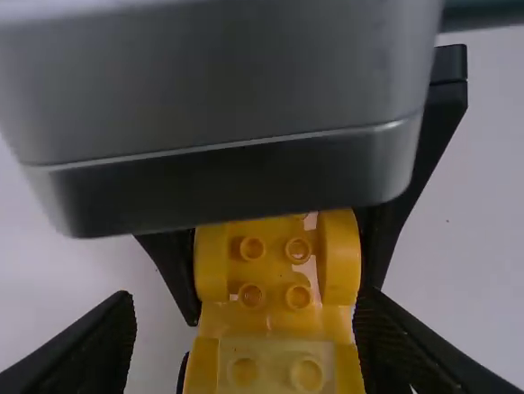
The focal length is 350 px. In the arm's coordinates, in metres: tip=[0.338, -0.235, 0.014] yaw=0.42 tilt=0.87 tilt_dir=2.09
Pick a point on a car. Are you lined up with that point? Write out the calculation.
Car: at (273, 318)
Going straight down, the gripper lands at: (252, 313)
Gap right in the picture ≈ 0.007 m
Gap up in the picture ≈ -0.002 m
Picture right, in the arm's axes = (cos(yaw), sin(yaw)) = (cos(0.42), sin(0.42)) = (0.913, 0.408)
Picture up, in the arm's axes = (-sin(yaw), cos(yaw)) = (-0.408, 0.913)
Move = gap right × picture right + gap up × picture up = 0.007 × (0.913, 0.408) + (-0.002) × (-0.408, 0.913) = (0.007, 0.001) m
Goal = tip + move = (0.338, -0.235) + (0.007, 0.001) = (0.345, -0.234) m
Length of the move = √(0.007² + 0.001²) = 0.007 m
Lined up (within 0.02 m)? 0.007 < 0.02, so yes
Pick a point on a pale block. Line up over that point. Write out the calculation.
Pale block: at (276, 367)
Going straight down, the gripper lands at: (252, 313)
Gap right in the picture ≈ 0.007 m
Gap up in the picture ≈ -0.015 m
Picture right, in the arm's axes = (cos(yaw), sin(yaw)) = (cos(0.42), sin(0.42)) = (0.913, 0.408)
Picture up, in the arm's axes = (-sin(yaw), cos(yaw)) = (-0.408, 0.913)
Move = gap right × picture right + gap up × picture up = 0.007 × (0.913, 0.408) + (-0.015) × (-0.408, 0.913) = (0.013, -0.011) m
Goal = tip + move = (0.338, -0.235) + (0.013, -0.011) = (0.351, -0.246) m
Length of the move = √(0.013² + (-0.011)²) = 0.017 m
Already lined up (within 0.02 m)? 0.017 < 0.02, so yes
